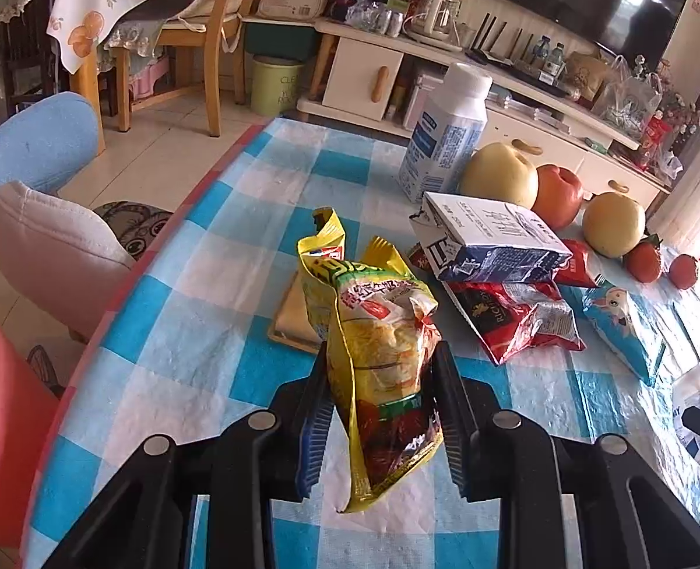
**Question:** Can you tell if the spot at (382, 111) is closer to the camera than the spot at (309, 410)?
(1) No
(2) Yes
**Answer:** 1

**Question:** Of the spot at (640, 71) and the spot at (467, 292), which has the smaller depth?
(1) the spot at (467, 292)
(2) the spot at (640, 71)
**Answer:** 1

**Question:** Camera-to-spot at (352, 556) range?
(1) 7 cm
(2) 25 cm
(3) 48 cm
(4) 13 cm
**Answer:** 4

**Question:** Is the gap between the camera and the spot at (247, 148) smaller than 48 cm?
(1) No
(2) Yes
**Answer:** 2

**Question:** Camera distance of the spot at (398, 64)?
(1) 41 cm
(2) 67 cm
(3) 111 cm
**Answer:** 3

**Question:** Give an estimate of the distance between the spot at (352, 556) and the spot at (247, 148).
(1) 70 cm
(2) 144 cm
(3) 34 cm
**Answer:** 3

